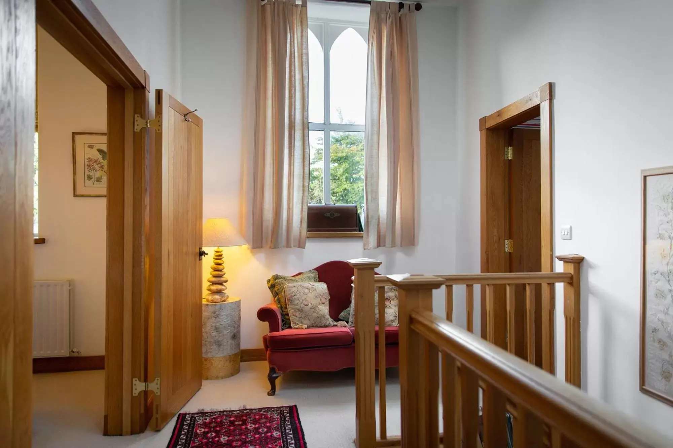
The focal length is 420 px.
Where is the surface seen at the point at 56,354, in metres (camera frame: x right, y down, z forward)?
(-2.30, 1.07, 3.46)

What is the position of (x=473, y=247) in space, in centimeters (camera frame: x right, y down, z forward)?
(124, 22, 382)

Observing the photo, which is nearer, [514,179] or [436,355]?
[436,355]

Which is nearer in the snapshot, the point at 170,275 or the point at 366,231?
the point at 170,275

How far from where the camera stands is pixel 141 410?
2.49 m

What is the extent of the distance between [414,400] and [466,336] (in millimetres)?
482

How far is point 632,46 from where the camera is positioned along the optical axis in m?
2.14

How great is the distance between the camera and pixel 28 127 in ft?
4.29

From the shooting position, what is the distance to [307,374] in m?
3.51

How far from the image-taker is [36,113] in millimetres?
3596

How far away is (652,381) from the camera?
2.00 m

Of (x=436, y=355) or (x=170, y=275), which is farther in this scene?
(x=170, y=275)

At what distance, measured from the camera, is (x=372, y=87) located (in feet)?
12.9

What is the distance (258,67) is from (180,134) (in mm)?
1301

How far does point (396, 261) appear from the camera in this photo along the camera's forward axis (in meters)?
4.04

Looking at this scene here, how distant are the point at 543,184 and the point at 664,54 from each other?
1.07 metres

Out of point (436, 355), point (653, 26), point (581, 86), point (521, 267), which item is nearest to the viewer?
point (436, 355)

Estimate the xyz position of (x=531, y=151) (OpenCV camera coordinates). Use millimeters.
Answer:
(1669, -623, 3609)

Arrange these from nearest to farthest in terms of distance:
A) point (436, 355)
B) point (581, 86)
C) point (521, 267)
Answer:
point (436, 355)
point (581, 86)
point (521, 267)

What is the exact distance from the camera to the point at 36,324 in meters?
3.44

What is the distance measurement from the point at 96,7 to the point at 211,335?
2360 mm

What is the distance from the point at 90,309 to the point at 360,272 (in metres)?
2.68

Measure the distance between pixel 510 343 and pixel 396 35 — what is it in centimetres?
295
